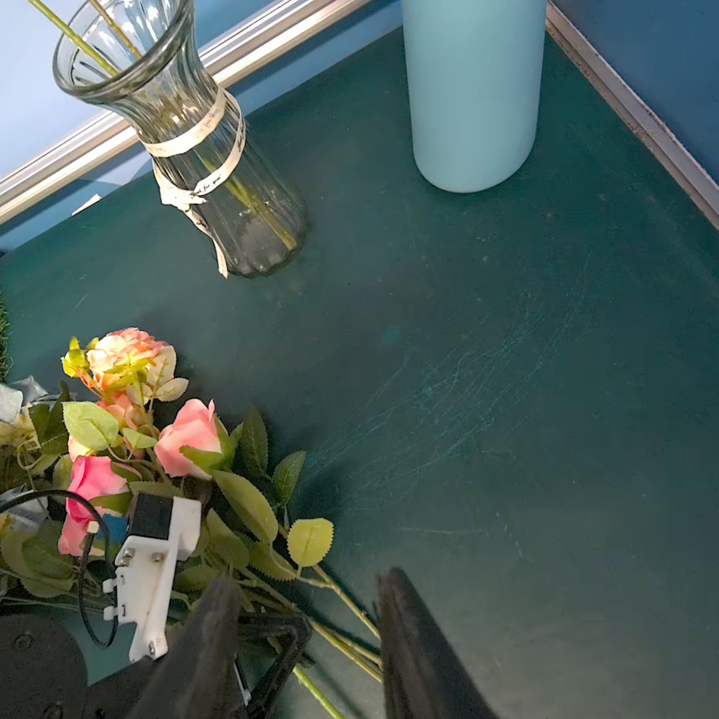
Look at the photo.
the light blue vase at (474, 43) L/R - right
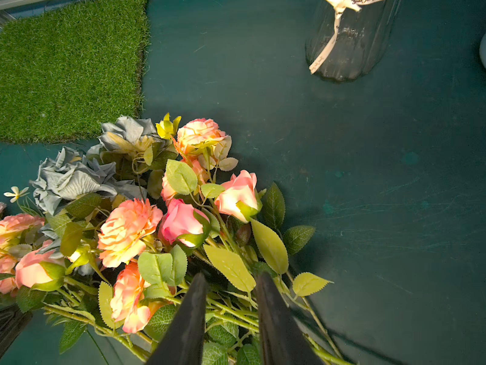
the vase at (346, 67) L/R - right
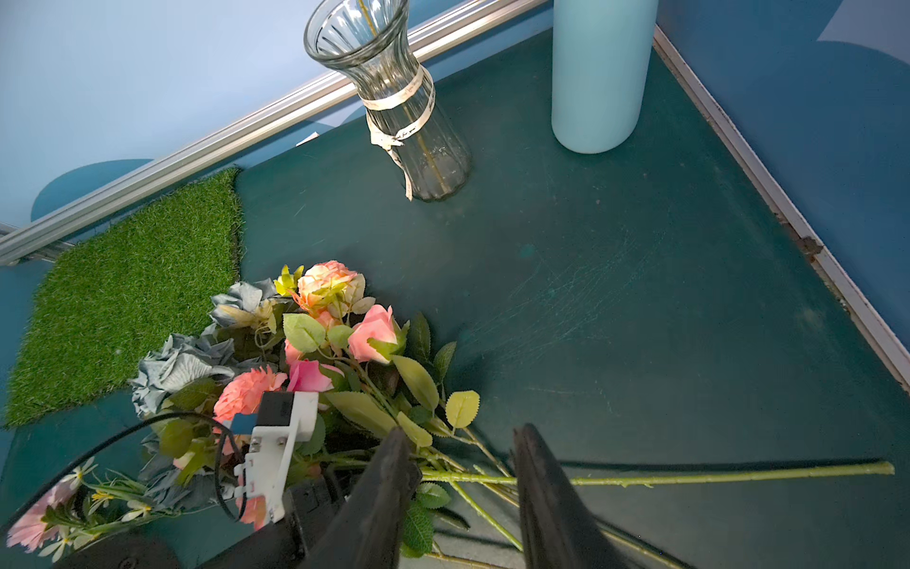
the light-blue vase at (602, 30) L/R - right
